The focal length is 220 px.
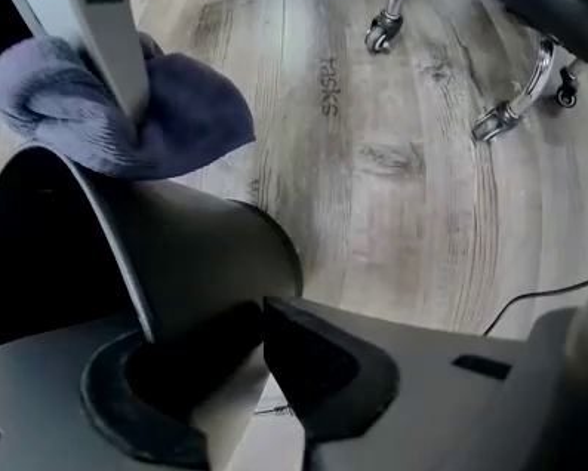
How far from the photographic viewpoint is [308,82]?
0.938 feet

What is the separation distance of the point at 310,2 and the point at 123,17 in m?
0.430

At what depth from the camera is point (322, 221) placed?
0.290 meters

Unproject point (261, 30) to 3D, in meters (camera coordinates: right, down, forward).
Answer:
(-0.037, -0.358, 0.290)

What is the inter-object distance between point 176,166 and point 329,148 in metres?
0.233

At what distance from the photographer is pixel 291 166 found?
0.960 ft

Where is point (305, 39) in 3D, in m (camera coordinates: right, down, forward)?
(0.038, -0.313, 0.283)

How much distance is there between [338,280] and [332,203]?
9.6cm

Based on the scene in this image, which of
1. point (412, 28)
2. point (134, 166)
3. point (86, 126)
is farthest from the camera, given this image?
point (412, 28)

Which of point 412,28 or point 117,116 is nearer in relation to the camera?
point 117,116

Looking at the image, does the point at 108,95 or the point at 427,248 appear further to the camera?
the point at 427,248

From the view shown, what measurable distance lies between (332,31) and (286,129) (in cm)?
19.6

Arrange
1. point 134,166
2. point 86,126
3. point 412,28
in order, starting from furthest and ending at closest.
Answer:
point 412,28, point 134,166, point 86,126

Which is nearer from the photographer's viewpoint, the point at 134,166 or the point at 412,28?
the point at 134,166

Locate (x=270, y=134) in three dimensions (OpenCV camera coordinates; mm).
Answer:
(-29, -143, 295)

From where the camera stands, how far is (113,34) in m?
0.038

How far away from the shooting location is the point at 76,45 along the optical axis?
0.029 metres

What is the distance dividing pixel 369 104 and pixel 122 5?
0.310 meters

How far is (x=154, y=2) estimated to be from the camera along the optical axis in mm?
317

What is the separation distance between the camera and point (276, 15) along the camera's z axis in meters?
0.286

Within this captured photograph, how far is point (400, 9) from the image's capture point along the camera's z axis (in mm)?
207

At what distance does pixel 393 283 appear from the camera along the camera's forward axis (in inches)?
11.09

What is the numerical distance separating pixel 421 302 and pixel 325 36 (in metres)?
0.409
